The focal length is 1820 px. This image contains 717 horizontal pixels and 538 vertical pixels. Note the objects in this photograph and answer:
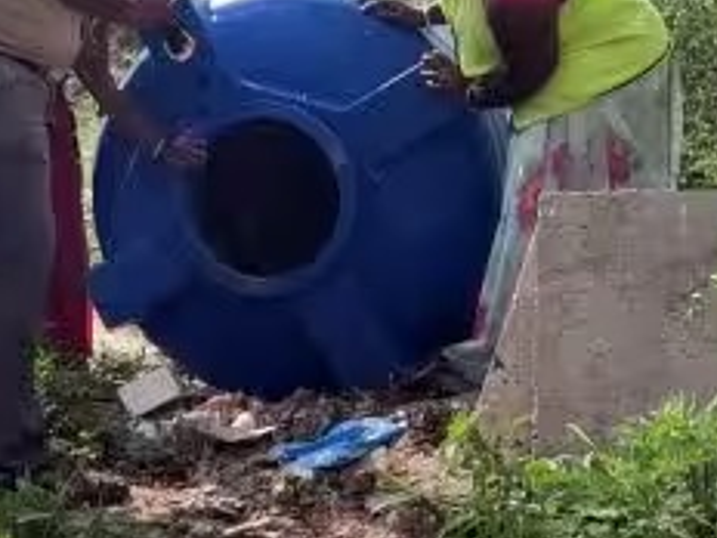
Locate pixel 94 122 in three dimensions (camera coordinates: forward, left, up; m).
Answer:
(9.96, 1.46, 0.81)

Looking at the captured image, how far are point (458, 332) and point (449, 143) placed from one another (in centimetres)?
55

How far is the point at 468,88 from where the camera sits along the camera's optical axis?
4872mm

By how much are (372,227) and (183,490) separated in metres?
0.93

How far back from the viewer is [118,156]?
517cm

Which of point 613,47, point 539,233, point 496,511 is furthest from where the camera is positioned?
point 613,47

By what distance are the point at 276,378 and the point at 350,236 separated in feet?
1.71

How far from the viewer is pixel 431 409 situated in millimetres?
4799

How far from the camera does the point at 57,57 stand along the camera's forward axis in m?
4.16

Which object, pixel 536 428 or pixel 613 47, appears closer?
pixel 536 428

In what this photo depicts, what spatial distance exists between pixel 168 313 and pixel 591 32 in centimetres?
144

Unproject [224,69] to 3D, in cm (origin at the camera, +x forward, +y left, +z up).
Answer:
(504, 37, 55)

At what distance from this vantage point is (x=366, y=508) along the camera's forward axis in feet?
14.0

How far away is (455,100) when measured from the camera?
5075 millimetres

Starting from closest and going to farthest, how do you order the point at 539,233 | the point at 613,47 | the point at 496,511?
1. the point at 496,511
2. the point at 539,233
3. the point at 613,47

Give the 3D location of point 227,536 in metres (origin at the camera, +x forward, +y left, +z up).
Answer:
(4.09, 0.29, -0.59)

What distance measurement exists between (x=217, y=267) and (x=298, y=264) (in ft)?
0.85

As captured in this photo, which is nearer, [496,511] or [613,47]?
[496,511]

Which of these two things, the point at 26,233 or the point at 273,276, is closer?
the point at 26,233

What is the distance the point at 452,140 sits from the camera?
512 cm

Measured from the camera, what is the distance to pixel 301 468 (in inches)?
178

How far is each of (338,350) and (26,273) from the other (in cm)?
128

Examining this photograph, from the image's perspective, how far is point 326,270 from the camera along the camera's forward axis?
16.4 feet
